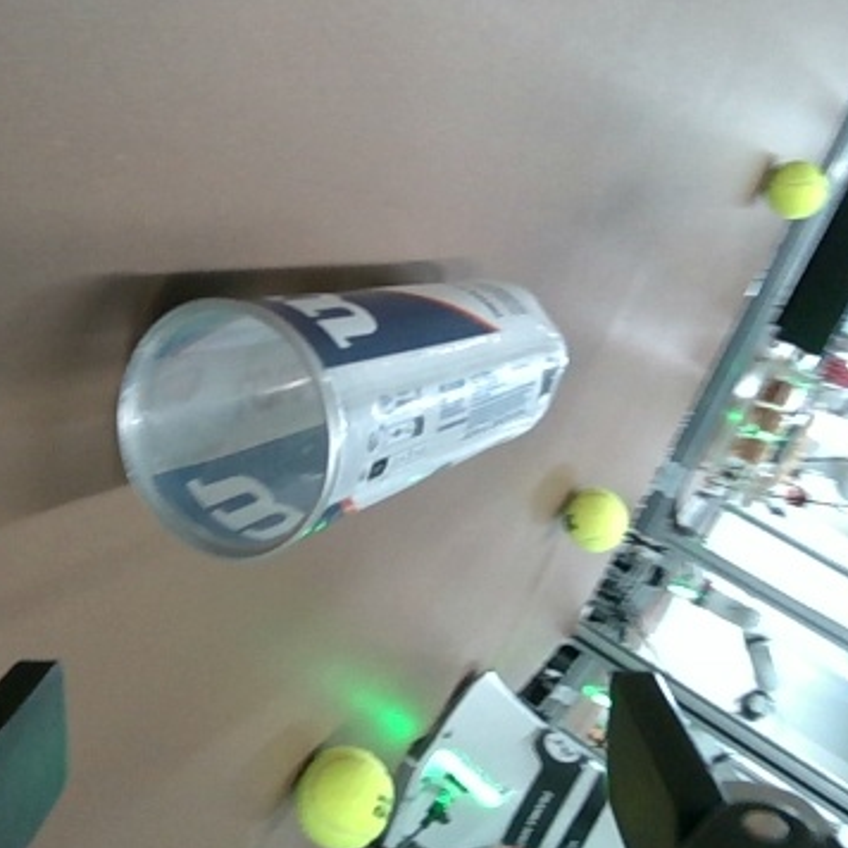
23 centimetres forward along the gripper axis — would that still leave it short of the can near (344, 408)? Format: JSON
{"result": false}

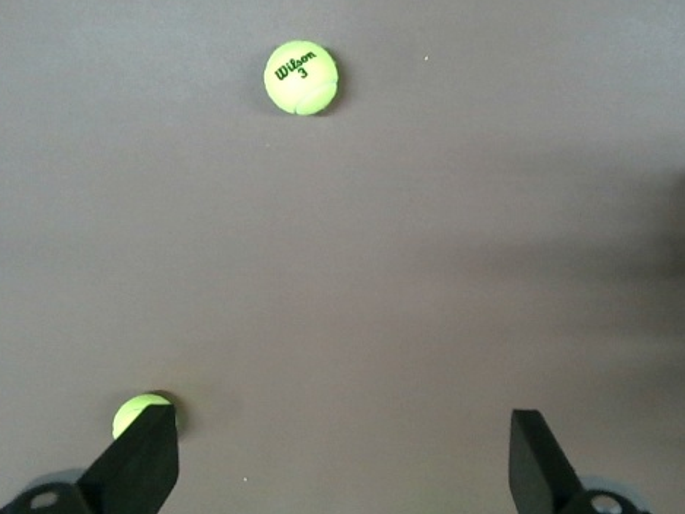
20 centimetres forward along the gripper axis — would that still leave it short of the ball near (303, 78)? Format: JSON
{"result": true}

